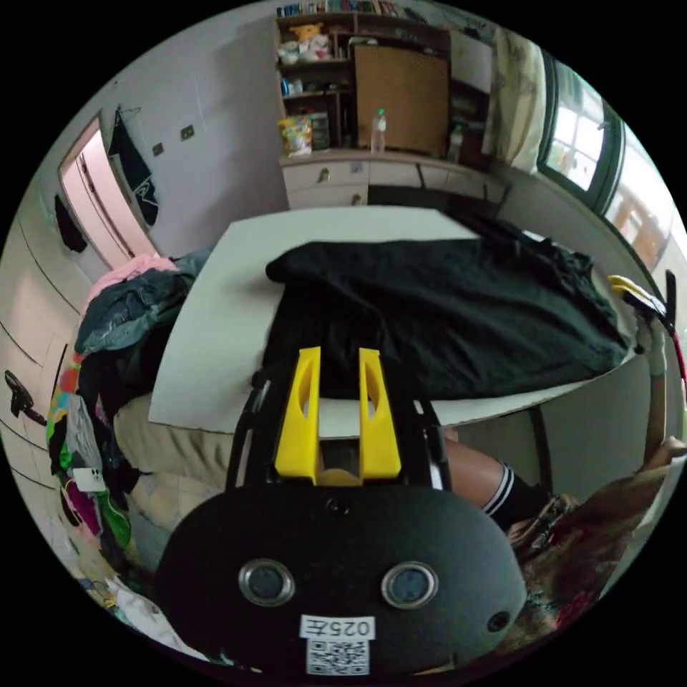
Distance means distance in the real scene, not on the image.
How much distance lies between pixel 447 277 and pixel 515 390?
0.196 metres

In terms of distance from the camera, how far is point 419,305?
24.6 cm

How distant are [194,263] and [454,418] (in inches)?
42.25

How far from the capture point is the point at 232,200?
128.1cm

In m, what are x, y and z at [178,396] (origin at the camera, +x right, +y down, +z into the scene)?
(-0.221, 0.061, 0.201)

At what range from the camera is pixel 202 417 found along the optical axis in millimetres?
190

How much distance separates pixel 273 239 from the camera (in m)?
0.352

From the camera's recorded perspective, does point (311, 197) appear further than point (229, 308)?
Yes

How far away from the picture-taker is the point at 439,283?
0.276 m

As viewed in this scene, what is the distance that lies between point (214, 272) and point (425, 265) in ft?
1.259

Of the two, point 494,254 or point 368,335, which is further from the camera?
point 494,254

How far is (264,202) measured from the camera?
1.362 m

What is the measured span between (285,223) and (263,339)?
30.5 centimetres

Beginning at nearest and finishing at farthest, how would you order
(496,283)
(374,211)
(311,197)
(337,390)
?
(337,390) < (496,283) < (374,211) < (311,197)

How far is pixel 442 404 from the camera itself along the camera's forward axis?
199mm

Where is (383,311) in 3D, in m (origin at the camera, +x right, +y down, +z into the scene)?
(0.046, -0.049, 0.252)

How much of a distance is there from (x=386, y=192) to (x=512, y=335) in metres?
1.147

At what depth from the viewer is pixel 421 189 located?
3.023 ft

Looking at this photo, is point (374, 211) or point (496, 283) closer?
point (496, 283)

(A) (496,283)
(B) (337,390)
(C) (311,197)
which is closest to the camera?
(B) (337,390)

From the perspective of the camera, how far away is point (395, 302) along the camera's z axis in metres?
0.252

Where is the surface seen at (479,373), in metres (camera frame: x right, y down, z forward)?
(0.157, 0.029, 0.207)

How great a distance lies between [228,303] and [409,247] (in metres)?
0.321
